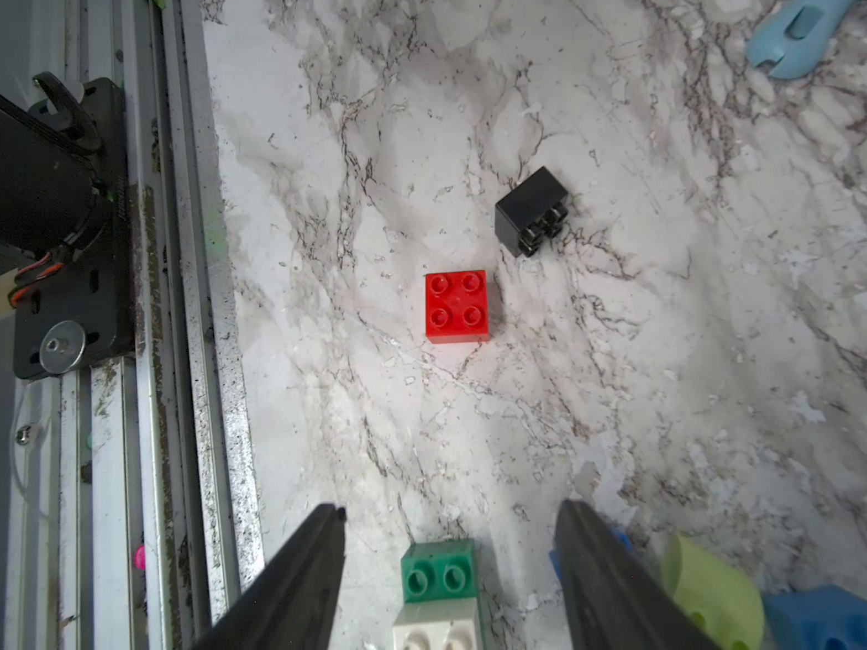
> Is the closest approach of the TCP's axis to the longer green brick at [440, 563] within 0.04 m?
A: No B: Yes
A
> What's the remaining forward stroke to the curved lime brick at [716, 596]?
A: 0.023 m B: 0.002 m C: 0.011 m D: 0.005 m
A
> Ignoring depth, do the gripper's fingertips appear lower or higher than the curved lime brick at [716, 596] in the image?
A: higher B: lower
A
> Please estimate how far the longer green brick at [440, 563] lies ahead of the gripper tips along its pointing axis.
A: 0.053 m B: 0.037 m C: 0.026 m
B
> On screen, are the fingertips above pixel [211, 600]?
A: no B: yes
B
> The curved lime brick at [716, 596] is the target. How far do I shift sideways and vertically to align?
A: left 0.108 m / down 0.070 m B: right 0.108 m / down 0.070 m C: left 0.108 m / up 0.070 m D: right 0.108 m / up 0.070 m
B
